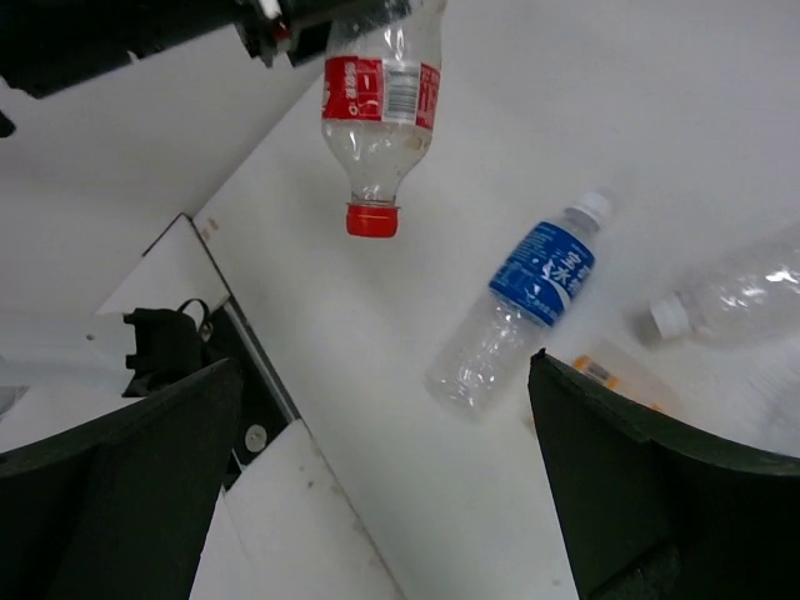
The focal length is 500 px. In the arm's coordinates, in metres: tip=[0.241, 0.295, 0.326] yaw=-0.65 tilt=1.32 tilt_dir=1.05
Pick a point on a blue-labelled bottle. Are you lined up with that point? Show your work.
Blue-labelled bottle: pixel (529, 294)
Going straight down, the gripper lands at: (563, 460)
Error right in the picture ~ 0.001 m
Error up in the picture ~ 0.119 m
Picture right, in the arm's axes = (cos(yaw), sin(yaw)) = (cos(-0.65), sin(-0.65)) = (0.796, -0.605)
Picture up, in the arm's axes = (-sin(yaw), cos(yaw)) = (0.605, 0.796)
Move = error right * picture right + error up * picture up = 0.001 * (0.796, -0.605) + 0.119 * (0.605, 0.796) = (0.073, 0.094) m
New position = tip + move = (0.241, 0.295) + (0.073, 0.094) = (0.314, 0.389) m
Length of the move = sqrt(0.073**2 + 0.094**2) = 0.119 m
Lined up (within 0.02 m)? 0.119 >= 0.02, so no
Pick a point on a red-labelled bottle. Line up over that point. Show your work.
Red-labelled bottle: pixel (381, 69)
Going straight down, the gripper lands at: (563, 460)
Error right in the picture ~ -0.019 m
Error up in the picture ~ 0.166 m
Picture right, in the arm's axes = (cos(yaw), sin(yaw)) = (cos(-0.65), sin(-0.65)) = (0.796, -0.605)
Picture up, in the arm's axes = (-sin(yaw), cos(yaw)) = (0.605, 0.796)
Move = error right * picture right + error up * picture up = -0.019 * (0.796, -0.605) + 0.166 * (0.605, 0.796) = (0.085, 0.144) m
New position = tip + move = (0.241, 0.295) + (0.085, 0.144) = (0.326, 0.439) m
Length of the move = sqrt(0.085**2 + 0.144**2) = 0.167 m
Already lined up (within 0.02 m)? 0.167 >= 0.02, so no
